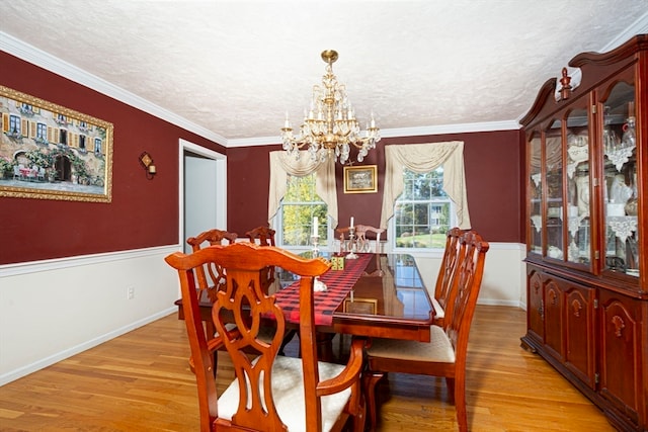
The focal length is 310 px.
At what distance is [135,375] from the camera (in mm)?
2275

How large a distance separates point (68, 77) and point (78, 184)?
2.94 ft

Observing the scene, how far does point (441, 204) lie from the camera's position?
4352 mm

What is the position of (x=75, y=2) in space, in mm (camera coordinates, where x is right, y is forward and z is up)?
(-1438, 1795, 1236)

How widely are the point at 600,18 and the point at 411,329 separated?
230 centimetres

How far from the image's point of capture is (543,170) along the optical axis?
8.22ft

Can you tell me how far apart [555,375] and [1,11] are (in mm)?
4377

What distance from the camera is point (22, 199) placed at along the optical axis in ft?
7.54

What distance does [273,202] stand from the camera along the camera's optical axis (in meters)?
4.77

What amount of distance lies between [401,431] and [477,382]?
2.65ft

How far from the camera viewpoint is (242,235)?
4.98 meters

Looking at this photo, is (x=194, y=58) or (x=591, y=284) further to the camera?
(x=194, y=58)

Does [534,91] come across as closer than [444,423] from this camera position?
No

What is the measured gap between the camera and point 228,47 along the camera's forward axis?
7.36ft

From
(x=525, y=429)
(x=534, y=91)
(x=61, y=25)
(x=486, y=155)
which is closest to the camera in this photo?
(x=525, y=429)

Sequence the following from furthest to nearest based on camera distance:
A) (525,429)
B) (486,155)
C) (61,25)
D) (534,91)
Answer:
1. (486,155)
2. (534,91)
3. (61,25)
4. (525,429)

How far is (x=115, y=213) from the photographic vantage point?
10.1 feet

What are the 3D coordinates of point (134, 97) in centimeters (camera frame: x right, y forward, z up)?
(-196, 321, 122)

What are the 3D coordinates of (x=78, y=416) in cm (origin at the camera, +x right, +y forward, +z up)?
(-145, 183, -118)

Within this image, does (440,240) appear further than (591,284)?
Yes

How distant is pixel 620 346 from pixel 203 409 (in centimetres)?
208

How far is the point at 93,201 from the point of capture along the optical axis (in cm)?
284

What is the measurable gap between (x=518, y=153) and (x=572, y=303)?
2580 millimetres
